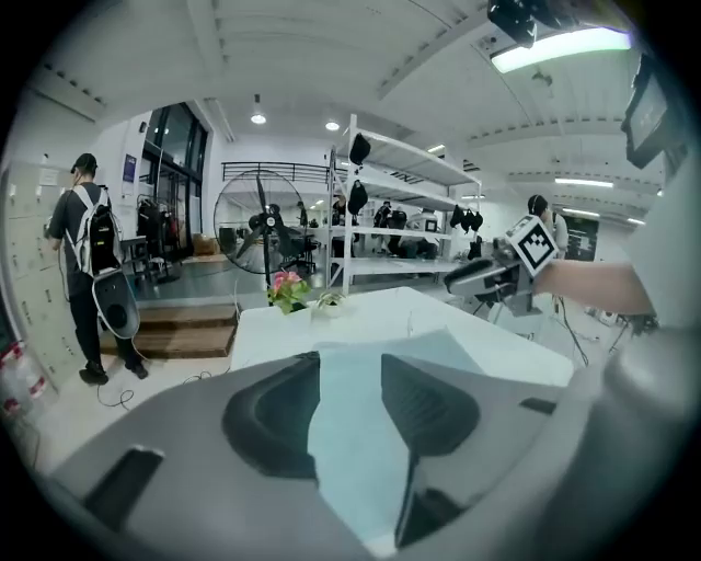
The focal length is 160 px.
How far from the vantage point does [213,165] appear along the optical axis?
4.141 m

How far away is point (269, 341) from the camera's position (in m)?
0.347

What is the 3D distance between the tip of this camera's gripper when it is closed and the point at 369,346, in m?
0.268

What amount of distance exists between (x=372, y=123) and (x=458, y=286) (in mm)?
6651

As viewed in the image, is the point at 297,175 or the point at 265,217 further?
the point at 297,175

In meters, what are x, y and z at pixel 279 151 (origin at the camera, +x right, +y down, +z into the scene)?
(-2.810, -5.005, 5.420)

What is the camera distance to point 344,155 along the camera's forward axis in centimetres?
159.9

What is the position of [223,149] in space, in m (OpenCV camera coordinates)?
(-4.880, -4.926, 4.520)

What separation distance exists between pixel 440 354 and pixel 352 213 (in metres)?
1.187

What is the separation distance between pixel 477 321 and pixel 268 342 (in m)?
0.610

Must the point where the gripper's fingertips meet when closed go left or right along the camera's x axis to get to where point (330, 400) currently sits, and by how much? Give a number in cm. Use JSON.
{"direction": "left", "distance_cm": 3.9}

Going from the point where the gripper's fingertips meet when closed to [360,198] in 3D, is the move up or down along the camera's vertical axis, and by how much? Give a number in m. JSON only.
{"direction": "up", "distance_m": 0.652}

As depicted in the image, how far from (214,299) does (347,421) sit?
2.008 metres

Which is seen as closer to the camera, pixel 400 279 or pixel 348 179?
pixel 348 179

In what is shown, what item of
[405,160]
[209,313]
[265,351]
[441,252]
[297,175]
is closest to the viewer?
[265,351]

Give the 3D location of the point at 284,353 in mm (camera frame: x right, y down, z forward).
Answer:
(-137, 161, 314)

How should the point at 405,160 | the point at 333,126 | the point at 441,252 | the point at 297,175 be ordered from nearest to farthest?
the point at 405,160 → the point at 441,252 → the point at 333,126 → the point at 297,175

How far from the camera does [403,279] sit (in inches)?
108.69

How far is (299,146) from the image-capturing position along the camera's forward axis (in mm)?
5600

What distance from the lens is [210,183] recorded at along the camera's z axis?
4268mm

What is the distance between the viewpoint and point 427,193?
152.1 centimetres

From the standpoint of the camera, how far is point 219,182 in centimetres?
477.5

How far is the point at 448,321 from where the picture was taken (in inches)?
18.23

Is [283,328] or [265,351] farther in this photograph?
[283,328]

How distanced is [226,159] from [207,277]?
5.871 metres

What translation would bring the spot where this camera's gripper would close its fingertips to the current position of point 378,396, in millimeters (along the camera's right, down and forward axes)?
(38, 140, 121)

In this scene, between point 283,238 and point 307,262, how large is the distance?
60.97 inches
